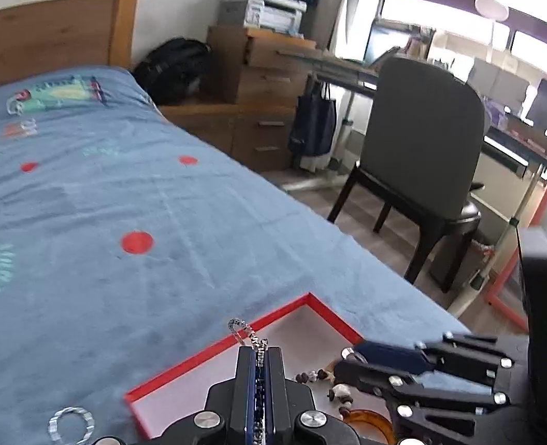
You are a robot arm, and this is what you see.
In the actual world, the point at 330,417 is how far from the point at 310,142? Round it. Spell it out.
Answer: five feet
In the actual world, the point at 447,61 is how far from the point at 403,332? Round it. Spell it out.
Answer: five feet
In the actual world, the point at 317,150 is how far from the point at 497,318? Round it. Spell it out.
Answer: four feet
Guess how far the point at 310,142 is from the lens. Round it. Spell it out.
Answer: five feet
